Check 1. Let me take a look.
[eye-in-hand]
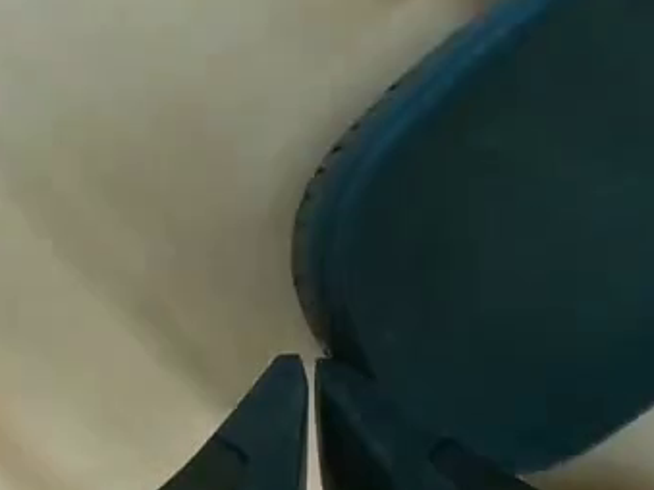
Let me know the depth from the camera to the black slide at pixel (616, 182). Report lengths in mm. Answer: 136 millimeters
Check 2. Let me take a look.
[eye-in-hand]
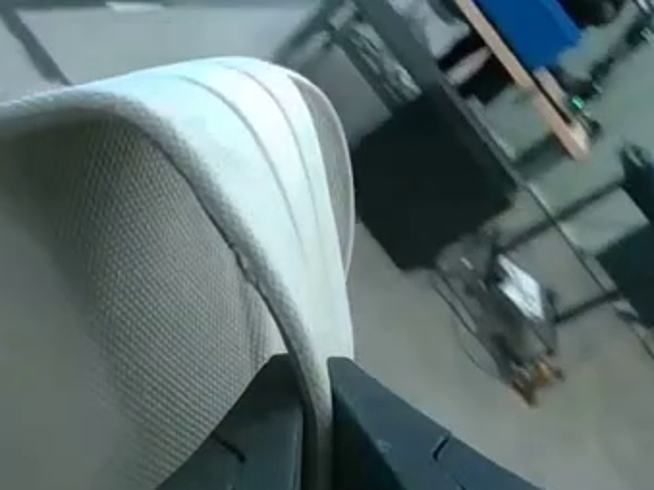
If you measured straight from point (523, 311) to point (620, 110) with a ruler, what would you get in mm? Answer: 1595 millimeters
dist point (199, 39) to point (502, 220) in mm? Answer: 1998 millimeters
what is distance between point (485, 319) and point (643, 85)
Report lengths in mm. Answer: 1868 millimeters
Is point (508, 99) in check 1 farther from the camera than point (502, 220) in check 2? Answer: No
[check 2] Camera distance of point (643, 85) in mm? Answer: 3995 millimeters
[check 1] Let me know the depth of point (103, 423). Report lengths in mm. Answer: 122 millimeters
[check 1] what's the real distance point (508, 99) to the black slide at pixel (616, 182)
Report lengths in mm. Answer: 30 millimeters
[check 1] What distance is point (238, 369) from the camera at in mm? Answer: 127 millimeters
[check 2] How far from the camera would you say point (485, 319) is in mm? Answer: 3267 millimeters
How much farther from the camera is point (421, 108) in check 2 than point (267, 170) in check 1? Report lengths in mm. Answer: 2533 millimeters
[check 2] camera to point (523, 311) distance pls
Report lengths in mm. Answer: 3308 millimeters
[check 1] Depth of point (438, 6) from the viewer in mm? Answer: 129 millimeters
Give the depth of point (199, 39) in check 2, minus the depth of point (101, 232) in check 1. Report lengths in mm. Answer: 2602 millimeters
